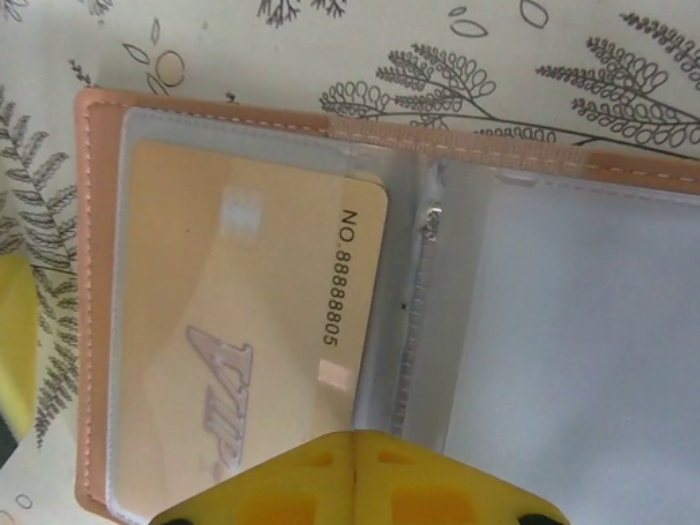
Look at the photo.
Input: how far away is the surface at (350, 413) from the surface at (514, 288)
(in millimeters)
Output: roughly 39 millimeters
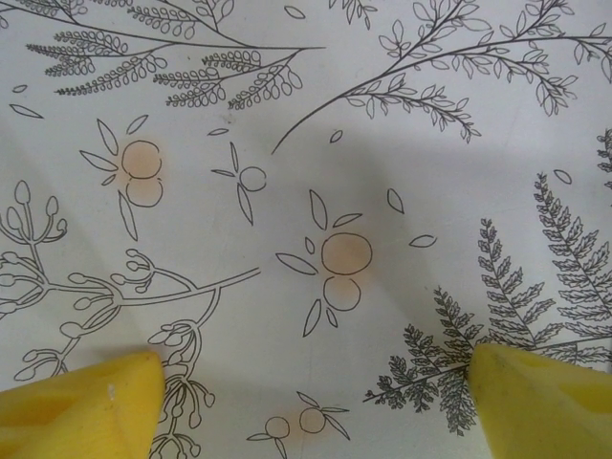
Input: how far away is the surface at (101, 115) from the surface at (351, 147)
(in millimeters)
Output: roughly 66 millimeters
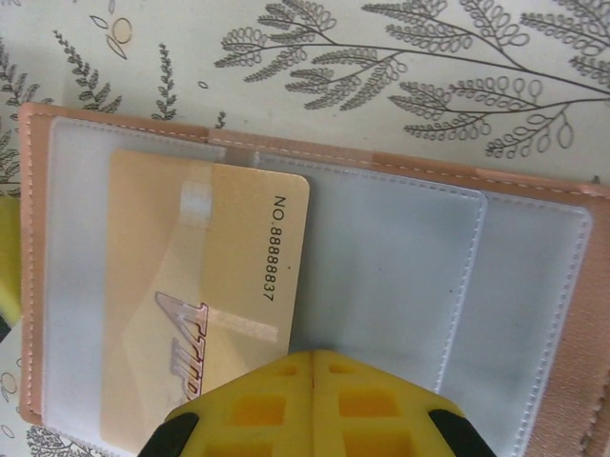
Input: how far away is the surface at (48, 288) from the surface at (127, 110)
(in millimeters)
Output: roughly 60 millimeters
